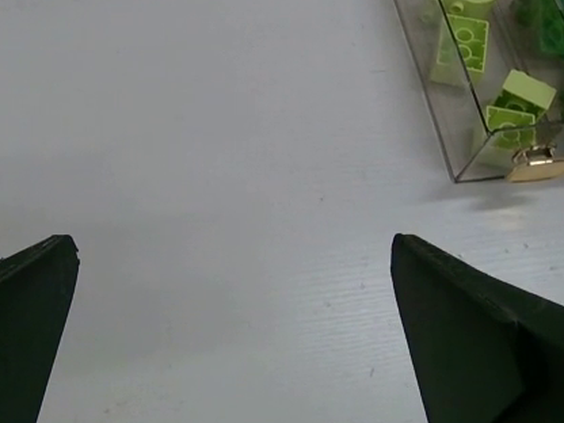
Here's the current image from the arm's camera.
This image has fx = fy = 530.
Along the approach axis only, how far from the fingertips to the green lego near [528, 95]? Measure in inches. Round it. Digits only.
7
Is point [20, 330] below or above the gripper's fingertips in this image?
below
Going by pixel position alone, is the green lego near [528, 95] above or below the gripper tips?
above
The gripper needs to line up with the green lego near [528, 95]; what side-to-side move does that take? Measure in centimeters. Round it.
right: 19
